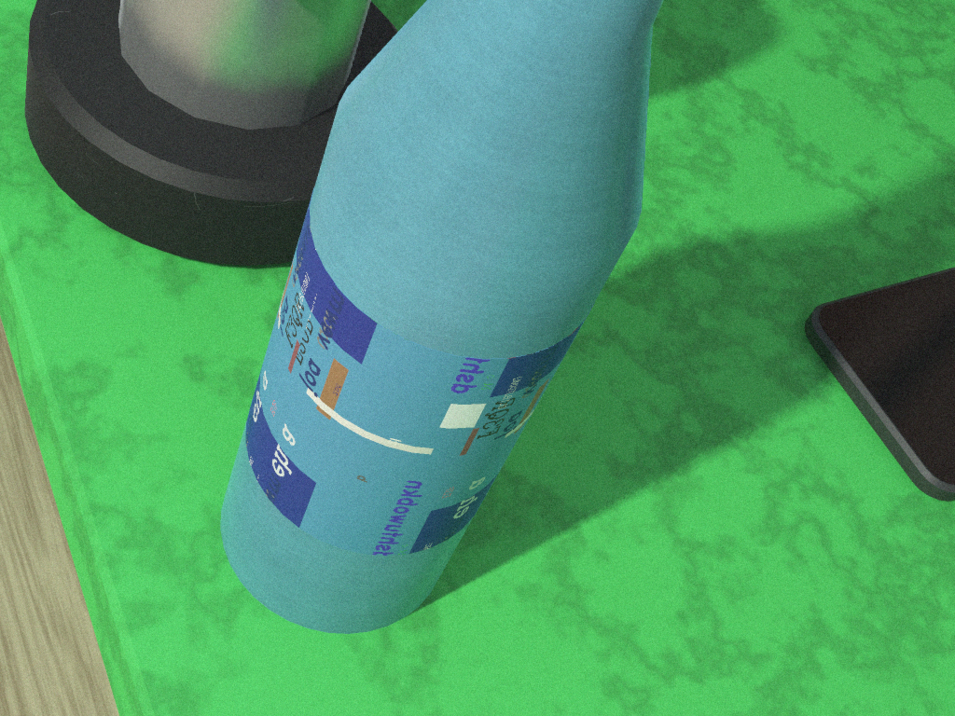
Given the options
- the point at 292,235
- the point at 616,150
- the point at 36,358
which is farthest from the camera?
the point at 292,235

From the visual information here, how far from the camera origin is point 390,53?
0.238 meters

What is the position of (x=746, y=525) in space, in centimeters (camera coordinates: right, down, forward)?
(7.9, 4.9, 40.0)

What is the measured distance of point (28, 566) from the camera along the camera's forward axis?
103.3 centimetres

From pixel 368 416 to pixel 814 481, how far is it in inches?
7.65

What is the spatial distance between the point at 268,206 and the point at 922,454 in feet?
0.707

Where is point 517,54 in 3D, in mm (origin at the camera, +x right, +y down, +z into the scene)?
(6, -48, 217)

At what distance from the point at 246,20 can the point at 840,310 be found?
22.0cm

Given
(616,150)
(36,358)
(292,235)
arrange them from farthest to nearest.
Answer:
(292,235), (36,358), (616,150)

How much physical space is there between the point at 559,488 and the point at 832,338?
11.9 centimetres

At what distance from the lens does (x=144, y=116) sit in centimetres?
38.0

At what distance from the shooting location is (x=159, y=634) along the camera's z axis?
0.326 meters

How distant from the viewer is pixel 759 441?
1.384 feet

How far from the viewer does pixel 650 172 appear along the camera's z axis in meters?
0.485

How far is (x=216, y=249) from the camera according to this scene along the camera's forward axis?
0.391 metres

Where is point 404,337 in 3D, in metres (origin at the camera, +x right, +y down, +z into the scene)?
(-0.014, -0.004, 0.252)

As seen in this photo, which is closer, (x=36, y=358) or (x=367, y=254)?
(x=367, y=254)

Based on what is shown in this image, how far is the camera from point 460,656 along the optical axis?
34.6 cm

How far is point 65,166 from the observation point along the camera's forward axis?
38.8 cm

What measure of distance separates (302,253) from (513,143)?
6.1 cm

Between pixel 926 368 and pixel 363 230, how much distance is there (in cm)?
27.1

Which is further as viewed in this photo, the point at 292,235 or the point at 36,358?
the point at 292,235
